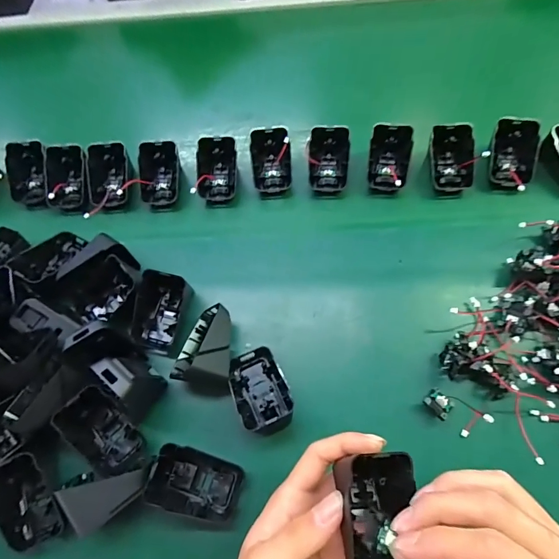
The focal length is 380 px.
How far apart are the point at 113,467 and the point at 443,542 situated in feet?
0.828

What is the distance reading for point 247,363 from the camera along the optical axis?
0.336 m

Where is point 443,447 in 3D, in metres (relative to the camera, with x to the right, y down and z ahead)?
(0.133, 0.137, 0.307)

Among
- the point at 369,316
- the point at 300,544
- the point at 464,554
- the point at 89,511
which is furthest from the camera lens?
the point at 369,316

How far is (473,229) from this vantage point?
1.265 feet

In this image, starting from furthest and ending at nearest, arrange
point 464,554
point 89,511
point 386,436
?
1. point 386,436
2. point 89,511
3. point 464,554

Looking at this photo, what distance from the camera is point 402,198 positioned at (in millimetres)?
416

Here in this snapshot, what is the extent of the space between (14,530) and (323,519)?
9.55 inches

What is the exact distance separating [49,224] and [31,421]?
0.795ft

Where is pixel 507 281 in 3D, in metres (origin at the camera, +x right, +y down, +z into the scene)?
(0.215, 0.002, 0.356)

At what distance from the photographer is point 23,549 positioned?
0.944 ft

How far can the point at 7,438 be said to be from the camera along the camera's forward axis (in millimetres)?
320

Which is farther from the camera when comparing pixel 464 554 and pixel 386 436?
pixel 386 436

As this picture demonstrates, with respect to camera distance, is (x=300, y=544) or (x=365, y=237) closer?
(x=300, y=544)

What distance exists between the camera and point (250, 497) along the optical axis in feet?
0.982

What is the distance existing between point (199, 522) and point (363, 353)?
7.49 inches

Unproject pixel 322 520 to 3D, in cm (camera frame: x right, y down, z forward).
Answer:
(2.5, 14.1, 22.0)

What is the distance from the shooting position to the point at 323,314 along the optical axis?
356mm

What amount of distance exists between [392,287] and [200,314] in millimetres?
184

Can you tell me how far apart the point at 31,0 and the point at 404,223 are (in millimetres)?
673

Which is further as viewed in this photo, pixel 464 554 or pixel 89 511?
pixel 89 511

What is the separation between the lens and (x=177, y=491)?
296 millimetres

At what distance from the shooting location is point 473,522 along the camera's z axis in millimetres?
192
